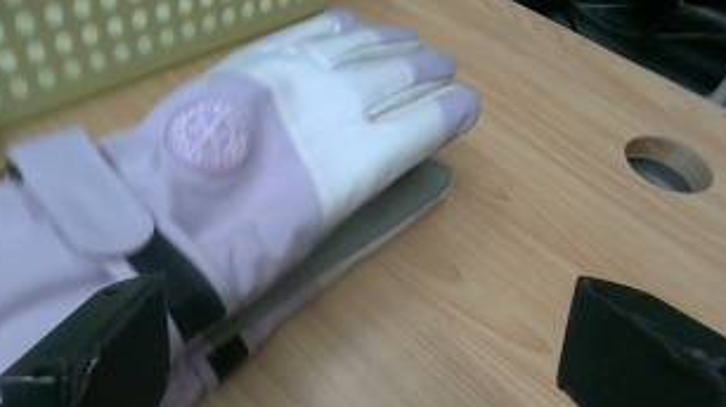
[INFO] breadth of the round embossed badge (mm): 28
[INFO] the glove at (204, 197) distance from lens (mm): 173
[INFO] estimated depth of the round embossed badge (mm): 179
